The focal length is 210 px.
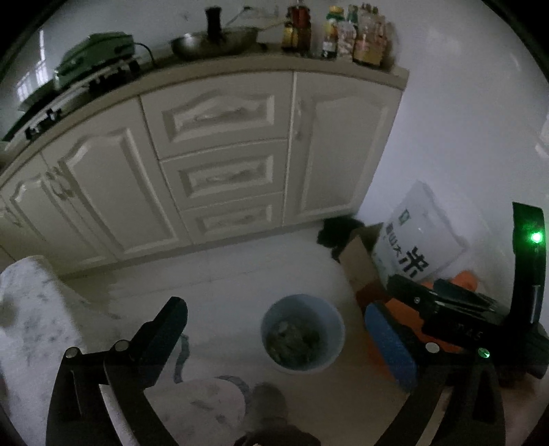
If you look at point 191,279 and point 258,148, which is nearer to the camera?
point 258,148

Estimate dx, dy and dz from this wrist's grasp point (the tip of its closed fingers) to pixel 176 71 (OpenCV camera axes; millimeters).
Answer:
(-250, -455, 241)

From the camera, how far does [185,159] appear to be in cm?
59.2

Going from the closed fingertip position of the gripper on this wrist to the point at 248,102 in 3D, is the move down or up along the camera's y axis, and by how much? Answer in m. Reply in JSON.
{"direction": "up", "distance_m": 0.417}

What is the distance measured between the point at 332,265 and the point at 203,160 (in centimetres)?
71.9

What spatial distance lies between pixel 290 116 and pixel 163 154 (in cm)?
39.3

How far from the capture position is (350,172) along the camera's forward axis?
2.774 ft

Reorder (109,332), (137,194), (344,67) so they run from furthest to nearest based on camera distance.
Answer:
(109,332) > (137,194) > (344,67)

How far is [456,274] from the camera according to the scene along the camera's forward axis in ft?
1.75

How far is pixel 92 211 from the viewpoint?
0.59 meters

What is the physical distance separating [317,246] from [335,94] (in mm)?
706

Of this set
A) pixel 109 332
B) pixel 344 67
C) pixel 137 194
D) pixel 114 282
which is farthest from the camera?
pixel 114 282

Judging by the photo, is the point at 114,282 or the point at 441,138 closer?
the point at 441,138

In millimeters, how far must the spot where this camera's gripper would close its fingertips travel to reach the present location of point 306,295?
564

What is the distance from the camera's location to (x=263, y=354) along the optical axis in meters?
0.78

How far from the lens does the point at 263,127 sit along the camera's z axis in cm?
58.6

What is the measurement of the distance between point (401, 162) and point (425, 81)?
0.34m

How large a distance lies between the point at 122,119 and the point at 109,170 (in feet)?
0.59

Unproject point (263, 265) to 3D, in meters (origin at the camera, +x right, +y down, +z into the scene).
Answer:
(-0.072, 0.100, 1.005)

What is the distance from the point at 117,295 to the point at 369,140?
134.4cm

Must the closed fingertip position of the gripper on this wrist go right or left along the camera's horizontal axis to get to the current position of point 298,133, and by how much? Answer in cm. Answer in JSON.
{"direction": "right", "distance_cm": 6.0}

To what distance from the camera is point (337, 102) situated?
0.56 m

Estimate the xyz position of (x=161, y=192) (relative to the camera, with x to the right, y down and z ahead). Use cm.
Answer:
(-40.0, -17.1, 65.8)

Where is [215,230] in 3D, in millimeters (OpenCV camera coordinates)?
(-268, -57, 902)

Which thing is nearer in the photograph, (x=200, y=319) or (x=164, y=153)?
(x=164, y=153)

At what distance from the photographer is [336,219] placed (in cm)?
109.2

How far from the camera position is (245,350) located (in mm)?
783
